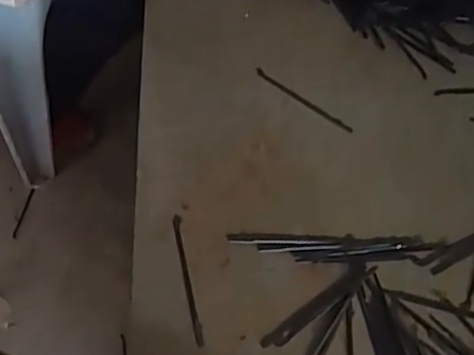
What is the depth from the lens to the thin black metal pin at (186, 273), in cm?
49.7
